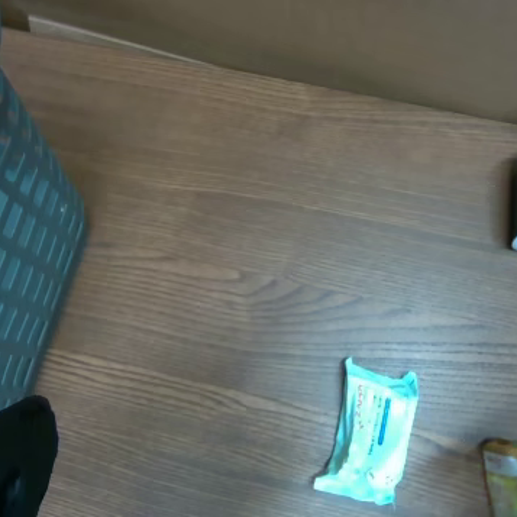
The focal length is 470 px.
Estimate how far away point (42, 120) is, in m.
0.57
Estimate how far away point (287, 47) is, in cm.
56.2
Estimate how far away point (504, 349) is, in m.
0.49
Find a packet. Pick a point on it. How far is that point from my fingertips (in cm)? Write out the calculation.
Where the fingertips would meet: pixel (290, 425), depth ≈ 9.5 cm
Packet: pixel (361, 475), depth ≈ 43.0 cm
Forward = object depth − fingertip depth = 43.0 − 9.5 = 33.5 cm
Right of the fingertips ≈ 6.1 cm
Down from the fingertips ≈ 16.5 cm
Distance = √(forward² + right² + down²) = √(33.5² + 6.1² + 16.5²) = 37.8 cm
